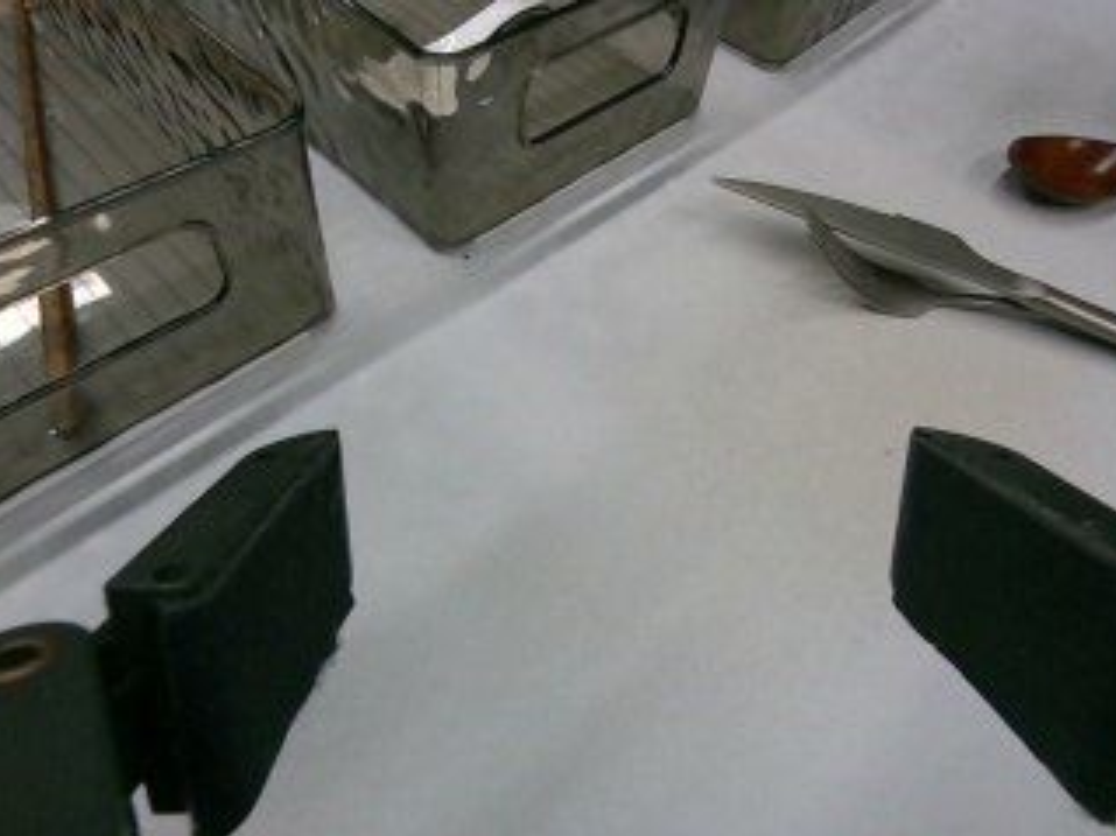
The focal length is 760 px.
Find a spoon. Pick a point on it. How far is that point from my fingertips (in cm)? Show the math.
Where the fingertips would meet: pixel (627, 471), depth ≈ 11.4 cm
Spoon: pixel (1079, 169), depth ≈ 31.2 cm
Ahead = object depth - fingertip depth = 31.2 - 11.4 = 19.8 cm
Right of the fingertips ≈ 20.4 cm
Down from the fingertips ≈ -11.2 cm
Total distance = sqrt(ahead^2 + right^2 + down^2) = sqrt(19.8^2 + 20.4^2 + (-11.2)^2) = 30.6 cm
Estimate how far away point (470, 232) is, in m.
0.275
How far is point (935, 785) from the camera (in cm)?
19.1
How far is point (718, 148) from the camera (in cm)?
32.7
